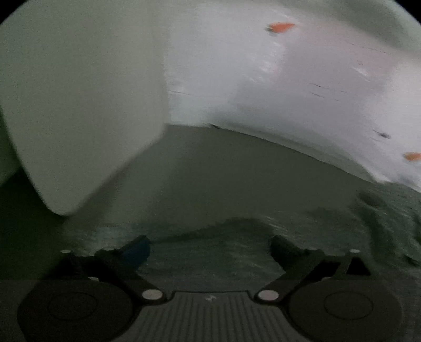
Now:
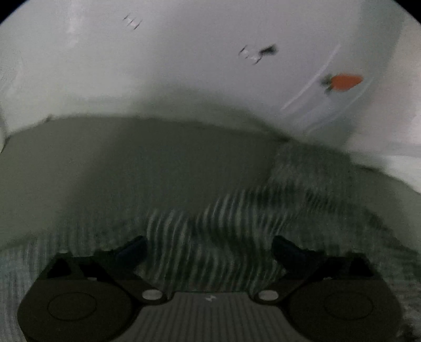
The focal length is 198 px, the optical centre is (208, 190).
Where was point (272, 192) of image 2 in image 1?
[373, 216]
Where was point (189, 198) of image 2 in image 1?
[339, 210]
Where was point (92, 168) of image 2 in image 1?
[278, 179]
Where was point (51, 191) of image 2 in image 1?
[248, 184]
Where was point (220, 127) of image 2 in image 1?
[344, 174]
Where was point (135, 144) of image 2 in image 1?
[301, 171]
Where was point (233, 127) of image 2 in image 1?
[350, 176]
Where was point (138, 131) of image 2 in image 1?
[299, 163]
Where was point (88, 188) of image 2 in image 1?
[280, 190]
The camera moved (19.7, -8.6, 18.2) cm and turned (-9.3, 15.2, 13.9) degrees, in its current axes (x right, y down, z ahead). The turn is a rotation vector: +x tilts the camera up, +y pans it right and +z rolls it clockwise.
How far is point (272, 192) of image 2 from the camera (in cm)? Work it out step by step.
Same point in image 1: (373, 216)
Lens distortion: too large to triangulate
Depth: about 24.2 cm
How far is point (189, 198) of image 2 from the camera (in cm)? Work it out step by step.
Same point in image 1: (339, 210)
Lens distortion: too large to triangulate
Depth: about 23.2 cm
